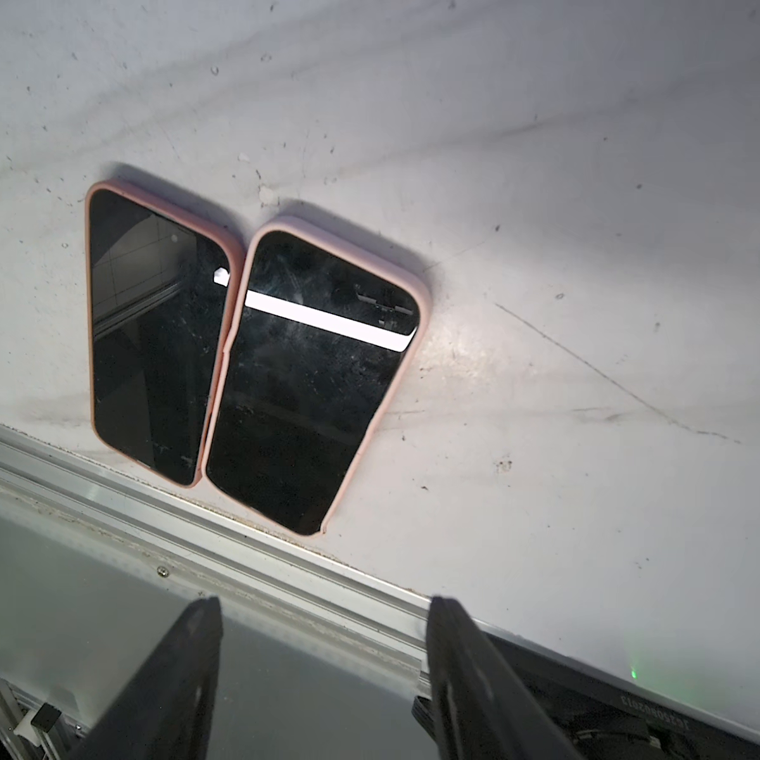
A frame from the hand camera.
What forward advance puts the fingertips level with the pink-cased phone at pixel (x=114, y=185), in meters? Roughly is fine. Estimated 0.13 meters.
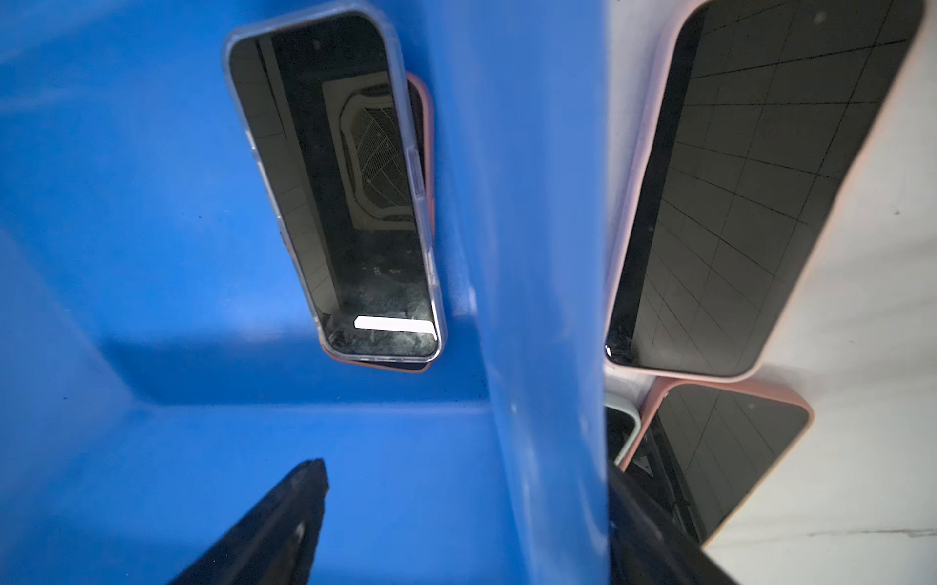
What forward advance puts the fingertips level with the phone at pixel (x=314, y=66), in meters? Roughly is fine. Estimated 0.08 meters.
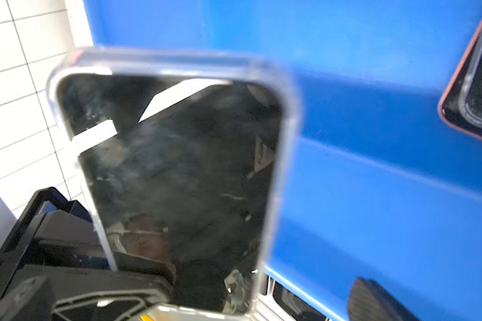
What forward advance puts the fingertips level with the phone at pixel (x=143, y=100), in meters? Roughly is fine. Estimated 0.02 meters.
